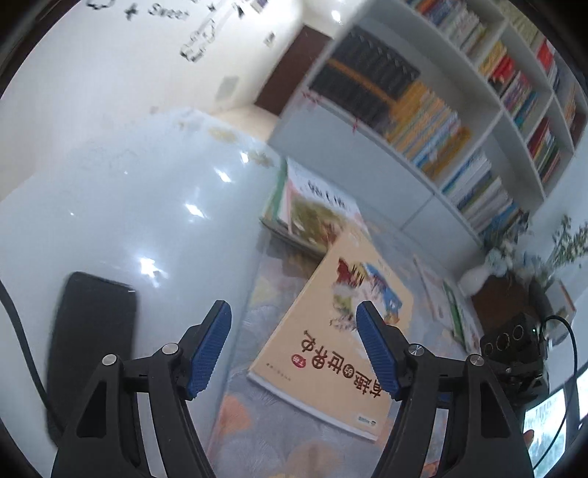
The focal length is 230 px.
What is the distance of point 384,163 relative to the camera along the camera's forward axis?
0.55 meters

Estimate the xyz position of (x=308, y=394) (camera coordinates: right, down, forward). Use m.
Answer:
(0.015, 0.135, 0.173)

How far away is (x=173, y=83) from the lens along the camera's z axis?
1.35 m

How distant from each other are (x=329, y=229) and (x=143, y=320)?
0.835 ft

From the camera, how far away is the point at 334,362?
0.20 metres

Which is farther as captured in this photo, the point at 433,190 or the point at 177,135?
the point at 433,190

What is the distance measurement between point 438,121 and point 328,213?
19.60 inches

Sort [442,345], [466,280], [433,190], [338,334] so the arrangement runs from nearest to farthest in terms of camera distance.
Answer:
[338,334] < [442,345] < [433,190] < [466,280]

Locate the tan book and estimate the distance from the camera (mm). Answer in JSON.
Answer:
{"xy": [330, 331], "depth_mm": 213}

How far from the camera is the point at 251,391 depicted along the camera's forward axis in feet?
0.52

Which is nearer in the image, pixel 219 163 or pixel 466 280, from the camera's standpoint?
pixel 219 163

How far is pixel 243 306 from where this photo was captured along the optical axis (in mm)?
212

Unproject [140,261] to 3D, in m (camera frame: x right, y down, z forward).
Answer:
(-0.145, 0.015, 0.182)

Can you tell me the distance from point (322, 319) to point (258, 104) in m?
4.51

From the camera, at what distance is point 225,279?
223mm

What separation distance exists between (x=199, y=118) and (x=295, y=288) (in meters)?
0.51

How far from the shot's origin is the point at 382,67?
15.59 inches

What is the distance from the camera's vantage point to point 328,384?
7.25 inches

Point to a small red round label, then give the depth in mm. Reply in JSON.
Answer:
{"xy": [298, 362], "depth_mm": 183}
